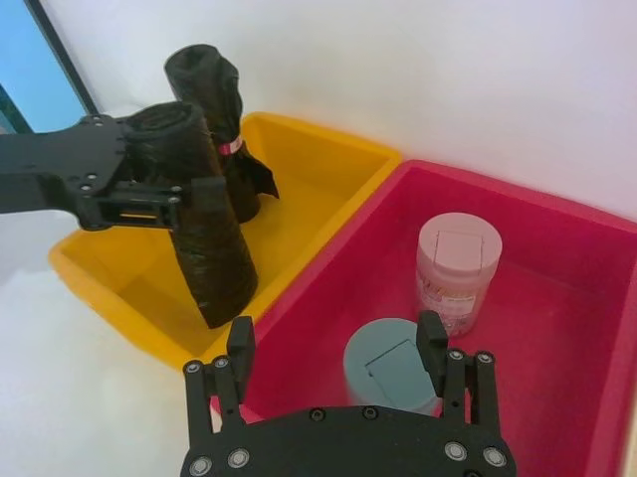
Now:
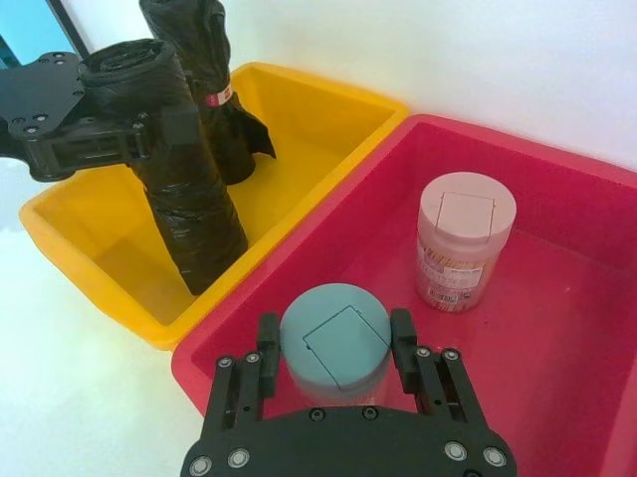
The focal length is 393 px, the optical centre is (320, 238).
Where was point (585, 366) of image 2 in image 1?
[571, 383]
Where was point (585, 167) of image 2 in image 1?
[559, 206]
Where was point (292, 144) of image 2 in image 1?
[293, 185]
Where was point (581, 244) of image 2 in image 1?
[560, 274]
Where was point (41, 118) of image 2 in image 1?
[92, 177]
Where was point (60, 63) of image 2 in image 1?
[99, 124]
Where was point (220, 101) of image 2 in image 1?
[232, 150]
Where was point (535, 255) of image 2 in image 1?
[521, 284]
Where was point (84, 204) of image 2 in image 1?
[104, 244]
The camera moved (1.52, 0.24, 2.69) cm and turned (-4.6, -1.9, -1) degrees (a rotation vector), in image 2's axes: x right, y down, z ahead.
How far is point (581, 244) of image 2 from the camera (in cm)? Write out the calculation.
Match in image 1: (560, 274)
Lens distortion: small
Corrected for the turn = (560, 274) rotated by (4.6, 1.9, 1) degrees = (577, 247)
Shift in x = 577 - 581 = -4 px, too small to triangulate
Depth ≈ 26.4 cm
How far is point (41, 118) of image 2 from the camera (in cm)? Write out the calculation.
Match in image 1: (92, 177)
Lens distortion: small
Corrected for the turn = (92, 177) rotated by (4.6, 1.9, 1) degrees = (107, 142)
Shift in x = 107 - 41 = 66 px
Pixels from centre = 107 - 320 = -213 px
Depth = (focal length · move right - pixels from centre · move ahead) / shift = (393 · 1.52 - (-213) · 2.69) / 66 = (597.36 - (-572.97)) / 66 = 1170.33 / 66 = 17.7 cm
